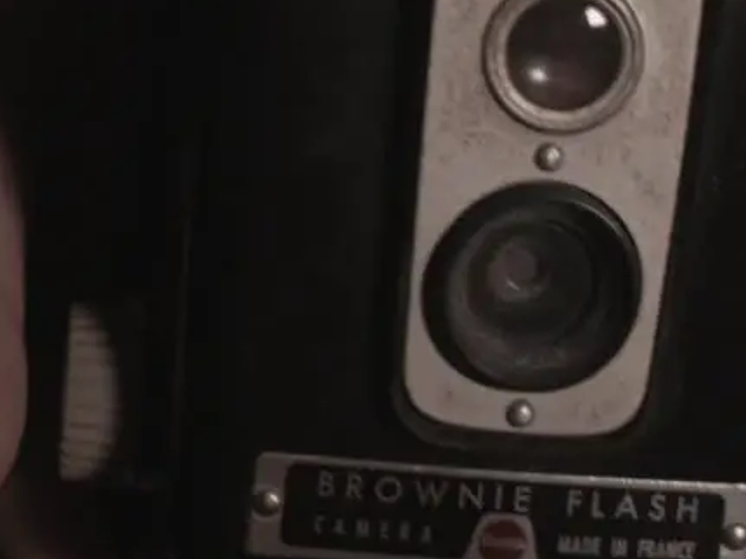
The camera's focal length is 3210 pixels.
the camera lens near (533, 288) width estimate (centimeters)	3
